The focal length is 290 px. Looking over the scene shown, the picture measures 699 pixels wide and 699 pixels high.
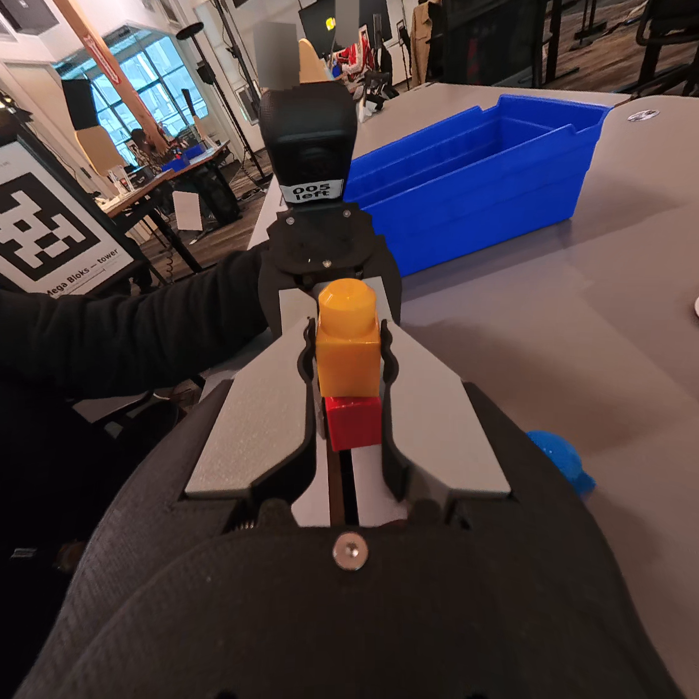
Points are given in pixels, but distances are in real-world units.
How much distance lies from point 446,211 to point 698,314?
0.701ft

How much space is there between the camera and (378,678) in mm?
38

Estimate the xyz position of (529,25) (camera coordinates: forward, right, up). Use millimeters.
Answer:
(1355, 830, 1496)

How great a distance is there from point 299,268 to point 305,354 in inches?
4.30

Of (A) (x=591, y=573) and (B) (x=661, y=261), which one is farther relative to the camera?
(B) (x=661, y=261)

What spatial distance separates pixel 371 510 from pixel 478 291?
0.236 m

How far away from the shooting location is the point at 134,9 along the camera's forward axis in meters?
4.233

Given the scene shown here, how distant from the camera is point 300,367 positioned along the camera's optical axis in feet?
0.326

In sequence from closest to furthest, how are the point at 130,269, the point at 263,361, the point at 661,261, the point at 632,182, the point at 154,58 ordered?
the point at 263,361, the point at 661,261, the point at 632,182, the point at 130,269, the point at 154,58

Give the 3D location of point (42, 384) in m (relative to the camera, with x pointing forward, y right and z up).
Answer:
(0.352, -0.368, -0.042)

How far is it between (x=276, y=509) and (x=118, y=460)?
1.643 feet

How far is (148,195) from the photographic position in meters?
2.293

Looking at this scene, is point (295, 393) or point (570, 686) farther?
point (295, 393)

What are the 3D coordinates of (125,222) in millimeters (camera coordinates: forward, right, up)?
(1926, -1472, 836)

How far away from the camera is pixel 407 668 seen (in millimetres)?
38

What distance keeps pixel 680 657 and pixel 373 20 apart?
563.0 cm

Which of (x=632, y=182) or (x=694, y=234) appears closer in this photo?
(x=694, y=234)

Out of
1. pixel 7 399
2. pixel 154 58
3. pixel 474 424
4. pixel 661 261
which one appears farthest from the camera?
pixel 154 58

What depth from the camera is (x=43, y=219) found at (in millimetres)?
594

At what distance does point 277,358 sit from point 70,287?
807 mm

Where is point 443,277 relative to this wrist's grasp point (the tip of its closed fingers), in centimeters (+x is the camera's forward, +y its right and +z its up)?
(19.2, 11.1, 7.0)

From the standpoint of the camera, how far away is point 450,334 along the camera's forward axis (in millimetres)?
281

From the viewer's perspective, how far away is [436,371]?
0.321ft

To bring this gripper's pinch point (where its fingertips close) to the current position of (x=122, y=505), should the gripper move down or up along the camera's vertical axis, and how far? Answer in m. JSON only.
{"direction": "down", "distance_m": 0.047}

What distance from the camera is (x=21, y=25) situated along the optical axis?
12.579 ft

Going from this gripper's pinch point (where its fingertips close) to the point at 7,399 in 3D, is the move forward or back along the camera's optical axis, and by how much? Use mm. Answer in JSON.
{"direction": "forward", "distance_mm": 163}

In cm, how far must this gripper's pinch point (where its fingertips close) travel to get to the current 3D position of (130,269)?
79.9
